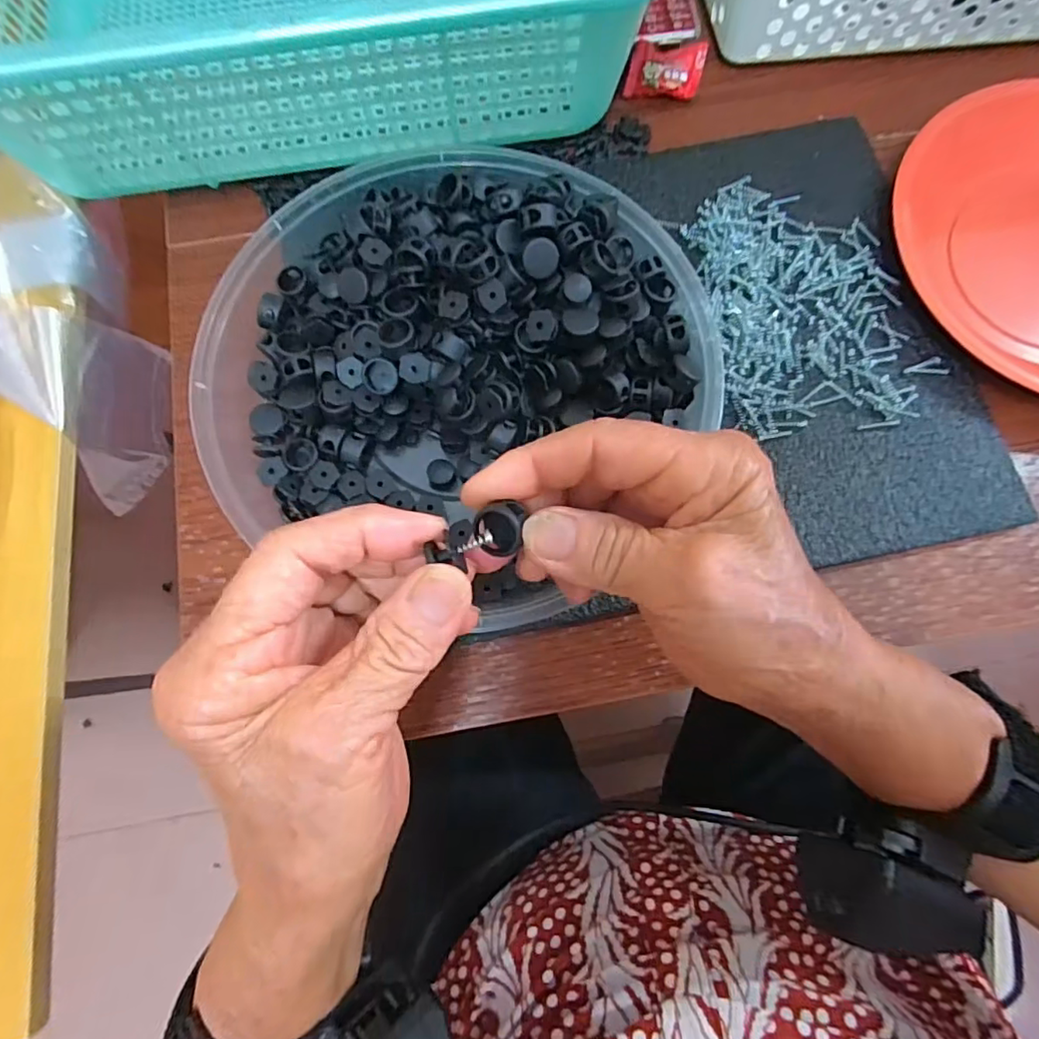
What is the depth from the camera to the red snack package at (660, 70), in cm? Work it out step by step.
Opposite edges: (626, 70), (703, 70)
True size across the line of sight ≈ 4.6 cm
Size in the image = 703 − 626 = 77 px
Focal length ≈ 570 px
Distance from the camera = focal length × true size ÷ size in the image = 570 × 4.6 ÷ 77 = 34.1 cm
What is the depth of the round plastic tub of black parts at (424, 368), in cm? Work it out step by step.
Opposite edges: (192, 347), (722, 344)
True size across the line of sight ≈ 24.9 cm
Size in the image = √((722 − 192)² + (347 − 344)²) = 530 px
Distance from the camera = focal length × true size ÷ size in the image = 570 × 24.9 ÷ 530 = 26.8 cm
